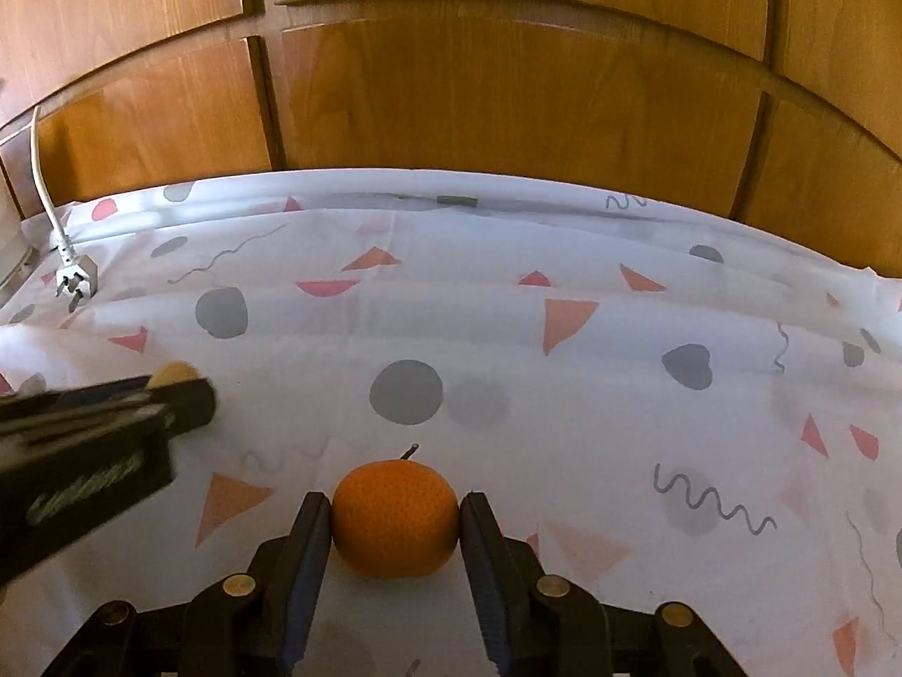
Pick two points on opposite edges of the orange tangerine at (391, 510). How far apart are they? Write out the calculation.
Actual span ≈ 3.6 cm
Opposite edges: (373, 462), (418, 578)
Span in the image = √((418 − 373)² + (578 − 462)²) = 124 px
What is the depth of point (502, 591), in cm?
7.8
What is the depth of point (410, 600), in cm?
12.4
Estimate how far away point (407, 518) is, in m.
0.11
